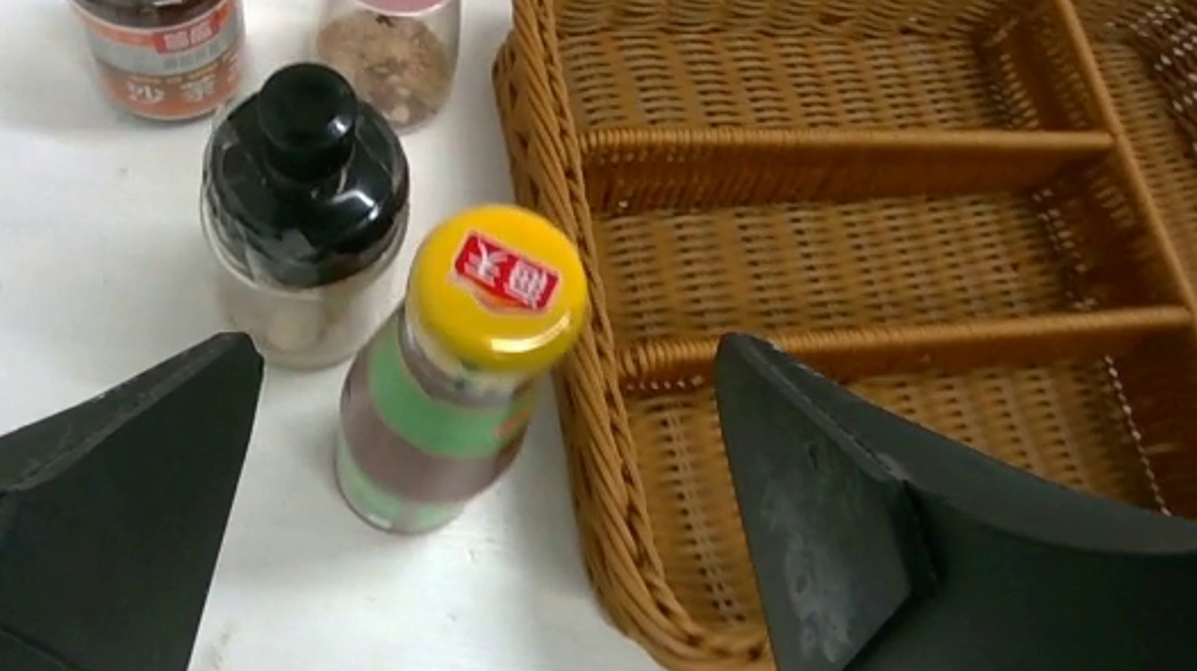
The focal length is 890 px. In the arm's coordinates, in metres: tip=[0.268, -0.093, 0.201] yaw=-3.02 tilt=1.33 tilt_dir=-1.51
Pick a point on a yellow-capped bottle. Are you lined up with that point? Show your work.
Yellow-capped bottle: pixel (440, 392)
Going straight down, the gripper lands at: (461, 391)
Gap right in the image ≈ -0.002 m
Gap up in the image ≈ 0.002 m
Image right, in the arm's axes = (cos(yaw), sin(yaw)) = (cos(-3.02), sin(-3.02)) = (-0.993, -0.121)
Image up, in the arm's axes = (-sin(yaw), cos(yaw)) = (0.121, -0.993)
Move = gap right · image right + gap up · image up = -0.002 · (-0.993, -0.121) + 0.002 · (0.121, -0.993) = (0.002, -0.002) m
New position = tip + move = (0.268, -0.093) + (0.002, -0.002) = (0.270, -0.095) m
Distance to move = √(0.002² + (-0.002)²) = 0.003 m
Lined up (within 0.02 m)? 0.003 < 0.02, so yes
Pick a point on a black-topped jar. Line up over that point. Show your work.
Black-topped jar: pixel (308, 180)
Going straight down, the gripper lands at: (461, 391)
Gap right in the image ≈ -0.034 m
Gap up in the image ≈ 0.072 m
Image right, in the arm's axes = (cos(yaw), sin(yaw)) = (cos(-3.02), sin(-3.02)) = (-0.993, -0.121)
Image up, in the arm's axes = (-sin(yaw), cos(yaw)) = (0.121, -0.993)
Move = gap right · image right + gap up · image up = -0.034 · (-0.993, -0.121) + 0.072 · (0.121, -0.993) = (0.042, -0.067) m
New position = tip + move = (0.268, -0.093) + (0.042, -0.067) = (0.310, -0.160) m
Distance to move = √(0.042² + (-0.067)²) = 0.079 m
Lined up before moving (within 0.02 m)? 0.079 ≥ 0.02, so no
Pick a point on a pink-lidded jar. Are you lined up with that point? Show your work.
Pink-lidded jar: pixel (388, 32)
Going straight down, the gripper lands at: (461, 391)
Gap right in the image ≈ -0.012 m
Gap up in the image ≈ 0.166 m
Image right, in the arm's axes = (cos(yaw), sin(yaw)) = (cos(-3.02), sin(-3.02)) = (-0.993, -0.121)
Image up, in the arm's axes = (-sin(yaw), cos(yaw)) = (0.121, -0.993)
Move = gap right · image right + gap up · image up = -0.012 · (-0.993, -0.121) + 0.166 · (0.121, -0.993) = (0.032, -0.163) m
New position = tip + move = (0.268, -0.093) + (0.032, -0.163) = (0.300, -0.256) m
Distance to move = √(0.032² + (-0.163)²) = 0.166 m
Lined up (within 0.02 m)? 0.166 ≥ 0.02, so no
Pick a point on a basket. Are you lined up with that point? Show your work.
Basket: pixel (945, 169)
Going straight down, the gripper lands at: (461, 391)
Gap right in the image ≈ 0.238 m
Gap up in the image ≈ 0.152 m
Image right, in the arm's axes = (cos(yaw), sin(yaw)) = (cos(-3.02), sin(-3.02)) = (-0.993, -0.121)
Image up, in the arm's axes = (-sin(yaw), cos(yaw)) = (0.121, -0.993)
Move = gap right · image right + gap up · image up = 0.238 · (-0.993, -0.121) + 0.152 · (0.121, -0.993) = (-0.218, -0.180) m
New position = tip + move = (0.268, -0.093) + (-0.218, -0.180) = (0.050, -0.273) m
Distance to move = √((-0.218)² + (-0.180)²) = 0.283 m
Lined up (within 0.02 m)? 0.283 ≥ 0.02, so no
